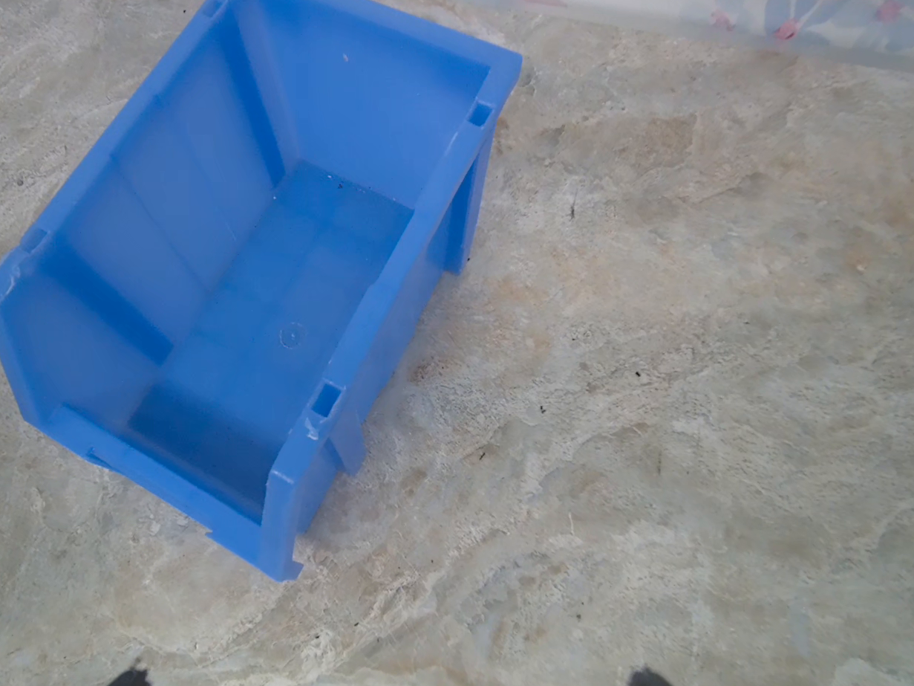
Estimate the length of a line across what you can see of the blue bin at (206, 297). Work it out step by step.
Actual size ≈ 24.1 cm
Edges: (117, 472), (383, 5)
Size in the image = √((383 − 117)² + (472 − 5)²) = 537 px
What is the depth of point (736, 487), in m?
0.278
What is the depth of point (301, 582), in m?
0.273
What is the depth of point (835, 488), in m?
0.276
